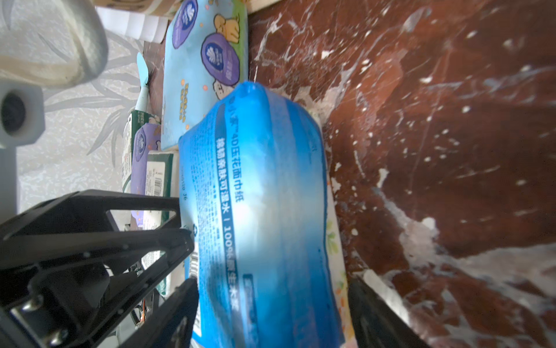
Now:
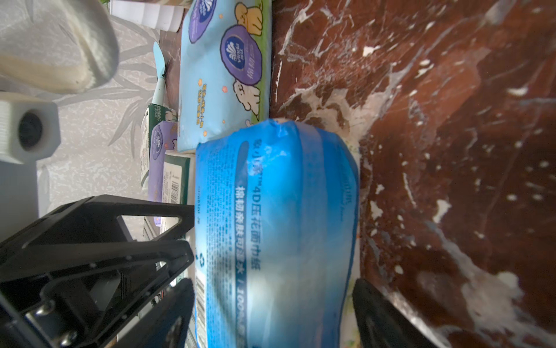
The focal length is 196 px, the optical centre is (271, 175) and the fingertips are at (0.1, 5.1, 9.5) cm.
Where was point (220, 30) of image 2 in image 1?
[200, 36]
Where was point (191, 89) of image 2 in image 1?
[174, 89]
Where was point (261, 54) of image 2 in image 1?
[238, 59]
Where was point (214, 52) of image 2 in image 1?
[195, 56]
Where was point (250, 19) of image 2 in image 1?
[228, 29]
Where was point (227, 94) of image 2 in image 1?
[207, 91]
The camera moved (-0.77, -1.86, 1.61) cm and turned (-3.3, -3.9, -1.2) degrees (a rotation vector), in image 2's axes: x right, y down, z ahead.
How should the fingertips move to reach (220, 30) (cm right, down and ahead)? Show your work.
Same point in image 1: (200, 36)
Lens distortion: small, but non-square pixels can throw off triangulation
Depth: about 14.7 cm
Right of the camera: about -3.8 cm
Down from the camera: about -10.2 cm
From the fingertips = (right, down, depth) - fingertips = (-3.8, -10.2, 14.7) - (0.1, 5.1, 9.5) = (-3.9, -15.3, 5.2) cm
Between the fingers? no
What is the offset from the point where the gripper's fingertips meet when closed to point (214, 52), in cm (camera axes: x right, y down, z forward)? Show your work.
Same point in image 1: (195, 56)
Lens distortion: small
Corrected for the turn = (195, 56) rotated by (3.3, 3.9, 1.2) degrees = (210, 42)
Parallax in y = 42 - 52 = -10 px
Pixels from centre = 42 - 175 = -133 px
Depth = (focal length * move down - pixels from centre * move ahead) / parallax = (196 * (-1.86) - (-133) * 1.61) / (-10) = (-364.56 - (-214.13)) / (-10) = -150.43 / (-10) = 15.0 cm
Right of the camera: about -4.4 cm
Down from the camera: about -8.7 cm
From the fingertips = (right, down, depth) - fingertips = (-4.4, -8.7, 15.0) - (0.1, 5.1, 9.5) = (-4.5, -13.8, 5.5) cm
Between the fingers? no
